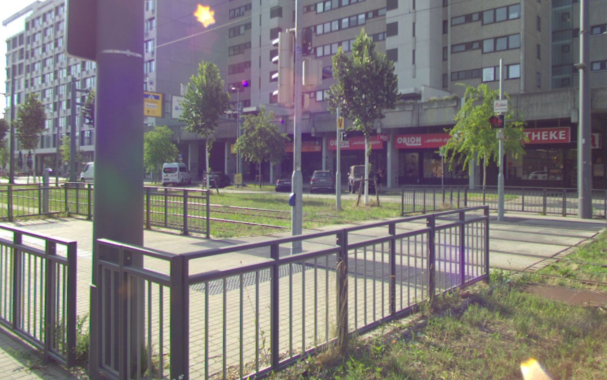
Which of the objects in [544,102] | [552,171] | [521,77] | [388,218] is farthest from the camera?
[521,77]

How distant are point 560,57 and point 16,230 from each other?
169ft

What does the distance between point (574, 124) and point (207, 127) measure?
90.4 feet

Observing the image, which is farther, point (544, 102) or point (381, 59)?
point (544, 102)

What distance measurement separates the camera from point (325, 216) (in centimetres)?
1481

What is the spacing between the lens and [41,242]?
932 cm

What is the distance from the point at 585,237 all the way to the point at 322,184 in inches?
1004

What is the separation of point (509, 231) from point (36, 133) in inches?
1454

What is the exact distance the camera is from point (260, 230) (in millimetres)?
11862

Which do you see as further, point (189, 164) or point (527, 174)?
point (189, 164)

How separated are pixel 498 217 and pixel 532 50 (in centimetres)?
3726

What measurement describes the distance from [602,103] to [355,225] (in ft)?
80.9

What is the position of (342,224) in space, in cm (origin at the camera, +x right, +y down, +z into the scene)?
(103, 87, 1265)

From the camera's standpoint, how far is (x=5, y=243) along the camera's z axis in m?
9.19

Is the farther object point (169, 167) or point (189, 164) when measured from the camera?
point (189, 164)

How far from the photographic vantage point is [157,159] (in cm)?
5221

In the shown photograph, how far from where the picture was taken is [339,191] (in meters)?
39.1

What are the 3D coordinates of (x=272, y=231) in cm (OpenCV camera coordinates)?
(-72, 93, 1128)

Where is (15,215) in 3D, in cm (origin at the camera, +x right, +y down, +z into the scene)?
(-848, 70, 1445)

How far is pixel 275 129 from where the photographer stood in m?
40.6

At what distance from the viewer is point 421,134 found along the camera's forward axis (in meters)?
43.6

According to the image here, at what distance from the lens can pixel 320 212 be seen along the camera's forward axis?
53.6 feet

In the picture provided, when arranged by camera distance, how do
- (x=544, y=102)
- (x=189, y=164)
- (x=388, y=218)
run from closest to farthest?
(x=388, y=218), (x=544, y=102), (x=189, y=164)
